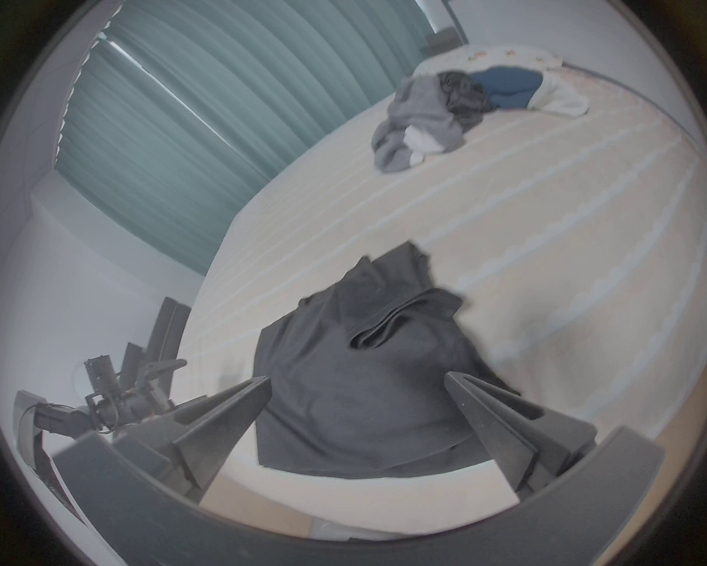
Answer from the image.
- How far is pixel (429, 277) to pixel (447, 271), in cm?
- 2.0 cm
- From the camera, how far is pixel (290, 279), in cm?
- 35.6 cm
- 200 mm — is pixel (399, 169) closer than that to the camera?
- No
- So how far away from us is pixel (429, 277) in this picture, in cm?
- 19.9 cm
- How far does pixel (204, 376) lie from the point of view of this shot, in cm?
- 40.5 cm
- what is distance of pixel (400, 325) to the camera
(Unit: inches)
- 7.1 in
